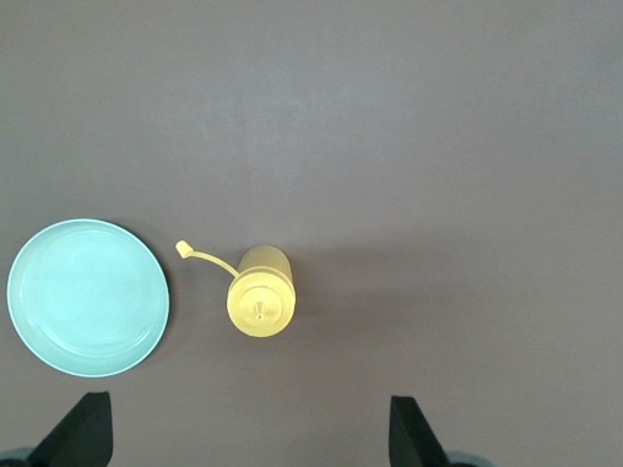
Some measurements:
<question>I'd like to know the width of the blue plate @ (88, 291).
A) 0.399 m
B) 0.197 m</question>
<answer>B</answer>
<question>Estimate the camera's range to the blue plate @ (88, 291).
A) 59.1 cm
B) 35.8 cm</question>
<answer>A</answer>
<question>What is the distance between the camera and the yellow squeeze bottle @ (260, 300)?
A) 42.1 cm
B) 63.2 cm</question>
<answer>A</answer>
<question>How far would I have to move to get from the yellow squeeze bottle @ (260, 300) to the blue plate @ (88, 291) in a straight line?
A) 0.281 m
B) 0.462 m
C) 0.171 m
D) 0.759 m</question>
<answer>A</answer>
